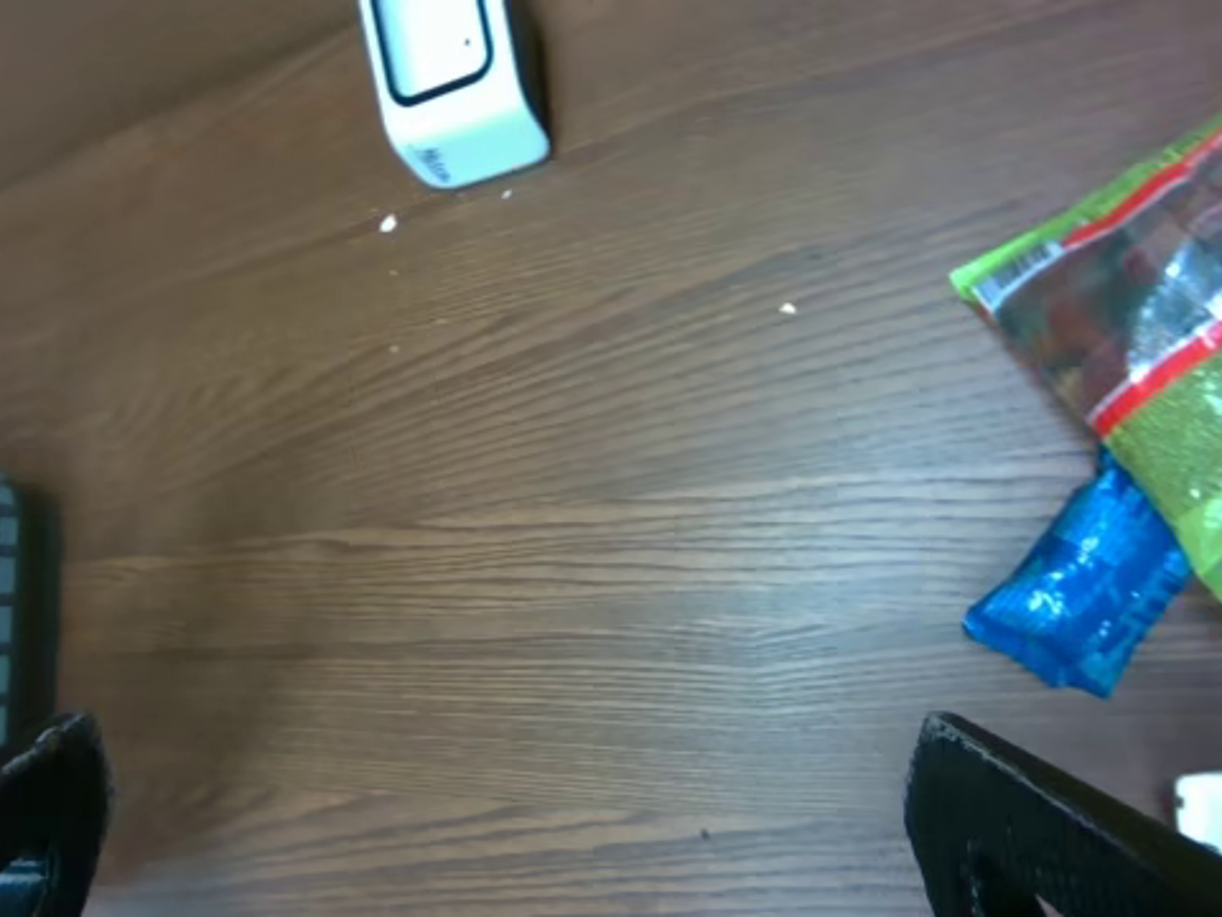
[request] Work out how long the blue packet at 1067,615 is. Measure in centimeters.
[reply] Around 7.8 cm long.
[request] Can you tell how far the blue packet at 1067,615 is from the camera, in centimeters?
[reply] Somewhere near 32.9 cm.
